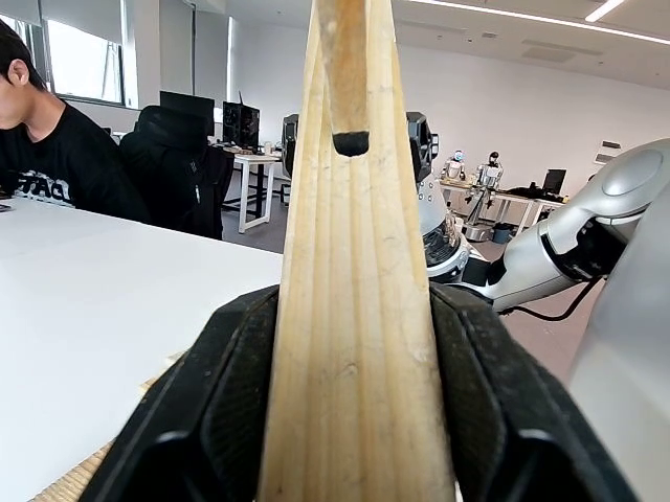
[request] Quick one: the surface at (240, 369) or the surface at (447, 273), which is farther out from the camera? Reply in plain English.
[reply] It would be the surface at (447, 273).
[request] Please report the distance between the lens and the surface at (458, 312). Reply in plain English.
[reply] 2.7 inches, roughly.
[request] The surface at (369, 276) is how far from the camera? Reply in plain English.
[reply] 3.2 inches, roughly.
